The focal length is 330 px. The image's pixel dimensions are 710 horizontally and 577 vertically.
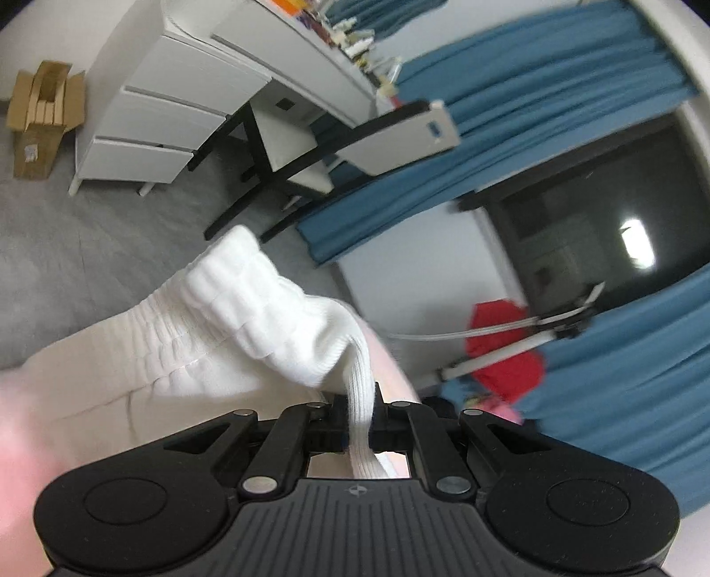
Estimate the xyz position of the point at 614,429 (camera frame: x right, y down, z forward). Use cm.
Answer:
(131.1, 62.9, 125.2)

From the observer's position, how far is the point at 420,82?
134.6 centimetres

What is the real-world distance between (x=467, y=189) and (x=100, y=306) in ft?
4.844

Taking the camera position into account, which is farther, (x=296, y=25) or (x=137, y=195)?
(x=137, y=195)

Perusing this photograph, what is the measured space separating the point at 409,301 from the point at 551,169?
1011mm

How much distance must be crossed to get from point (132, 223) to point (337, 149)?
2.365 ft

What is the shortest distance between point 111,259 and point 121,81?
0.547 meters

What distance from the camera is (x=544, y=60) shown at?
1.079m

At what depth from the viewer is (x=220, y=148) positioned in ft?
4.607

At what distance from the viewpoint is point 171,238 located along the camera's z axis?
1031 millimetres

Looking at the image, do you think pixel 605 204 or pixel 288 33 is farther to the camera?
pixel 605 204

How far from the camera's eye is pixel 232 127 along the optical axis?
105.9cm

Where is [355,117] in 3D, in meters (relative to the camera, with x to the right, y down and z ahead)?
(-0.014, -0.698, 1.085)

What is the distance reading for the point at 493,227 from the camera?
4.972 ft

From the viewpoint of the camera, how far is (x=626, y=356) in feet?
3.831

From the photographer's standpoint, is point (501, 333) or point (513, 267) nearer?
point (501, 333)

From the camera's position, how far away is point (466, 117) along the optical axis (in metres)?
1.328

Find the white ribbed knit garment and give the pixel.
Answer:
(249, 320)
